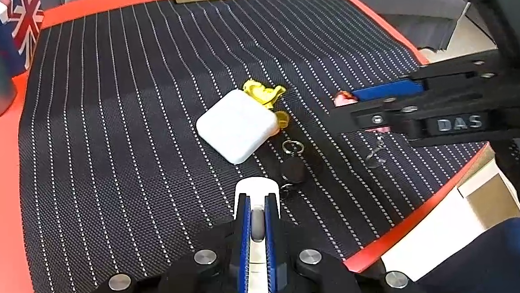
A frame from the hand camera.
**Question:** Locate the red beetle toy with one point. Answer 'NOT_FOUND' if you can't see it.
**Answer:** NOT_FOUND

**Question:** How wide is the white square case from the gripper's point of view in m? Leave out the unit. Answer 'NOT_FOUND' if you can't see it.
**Answer:** 0.058

